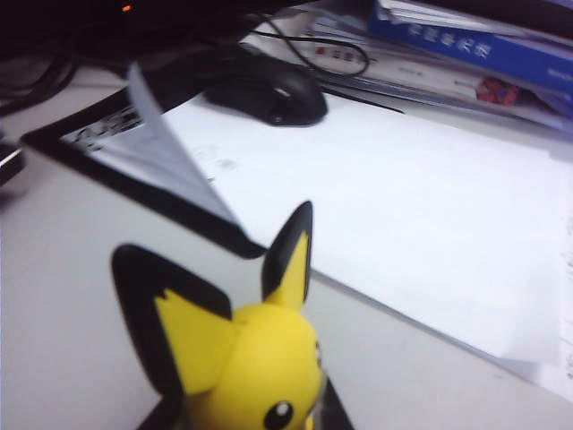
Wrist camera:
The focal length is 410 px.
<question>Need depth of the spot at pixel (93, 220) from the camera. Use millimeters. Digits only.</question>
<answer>219</answer>
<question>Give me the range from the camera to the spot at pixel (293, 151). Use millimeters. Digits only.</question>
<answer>297</answer>
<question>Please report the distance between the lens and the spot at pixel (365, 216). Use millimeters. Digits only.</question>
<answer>243</answer>
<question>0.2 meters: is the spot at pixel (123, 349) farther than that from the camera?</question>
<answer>No.</answer>
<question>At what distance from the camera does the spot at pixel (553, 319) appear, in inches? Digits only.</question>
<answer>7.6</answer>
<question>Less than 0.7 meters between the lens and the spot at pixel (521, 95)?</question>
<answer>Yes.</answer>
